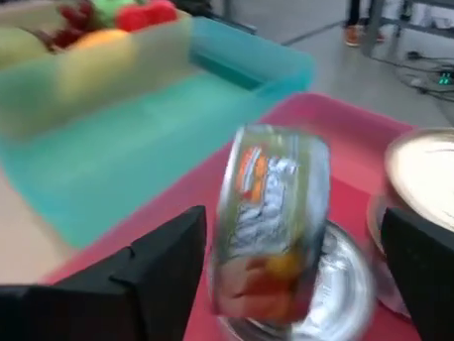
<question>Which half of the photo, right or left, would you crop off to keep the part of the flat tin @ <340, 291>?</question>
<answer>Left</answer>
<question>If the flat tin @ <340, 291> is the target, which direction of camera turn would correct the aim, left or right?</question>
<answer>Right</answer>
